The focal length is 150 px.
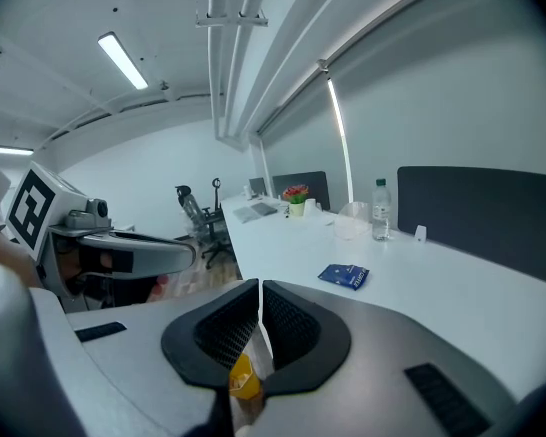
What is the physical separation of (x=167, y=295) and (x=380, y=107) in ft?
8.07

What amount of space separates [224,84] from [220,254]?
352.0 centimetres

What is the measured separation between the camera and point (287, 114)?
142.2 cm

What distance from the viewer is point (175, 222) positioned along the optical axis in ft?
9.42

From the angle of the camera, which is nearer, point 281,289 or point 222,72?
point 281,289

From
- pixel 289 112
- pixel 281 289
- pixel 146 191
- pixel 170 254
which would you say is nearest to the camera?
pixel 281 289

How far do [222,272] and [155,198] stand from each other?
227.3 cm

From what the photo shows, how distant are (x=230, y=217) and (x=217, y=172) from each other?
2.12 metres

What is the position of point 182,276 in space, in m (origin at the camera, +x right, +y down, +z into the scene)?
(-1.200, 0.802, 1.781)

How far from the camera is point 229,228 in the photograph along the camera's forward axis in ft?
3.24

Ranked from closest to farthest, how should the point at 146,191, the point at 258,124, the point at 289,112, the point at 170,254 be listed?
the point at 170,254, the point at 289,112, the point at 258,124, the point at 146,191

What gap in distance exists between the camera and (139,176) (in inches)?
94.34

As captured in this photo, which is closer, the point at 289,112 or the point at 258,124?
the point at 289,112

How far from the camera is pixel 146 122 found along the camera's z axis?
7.280 feet

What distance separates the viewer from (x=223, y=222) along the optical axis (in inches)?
84.45

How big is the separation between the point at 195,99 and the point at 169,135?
3.350 feet

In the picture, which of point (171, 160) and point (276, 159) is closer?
point (276, 159)

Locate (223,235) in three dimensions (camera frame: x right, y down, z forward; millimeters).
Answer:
(-638, 227, 1896)

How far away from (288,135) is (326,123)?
25.12 inches

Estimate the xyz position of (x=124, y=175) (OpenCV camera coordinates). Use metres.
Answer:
(-3.105, -0.861, 2.256)

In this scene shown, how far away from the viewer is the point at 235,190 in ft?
10.42

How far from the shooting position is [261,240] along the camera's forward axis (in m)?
0.72

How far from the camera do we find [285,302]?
81 mm
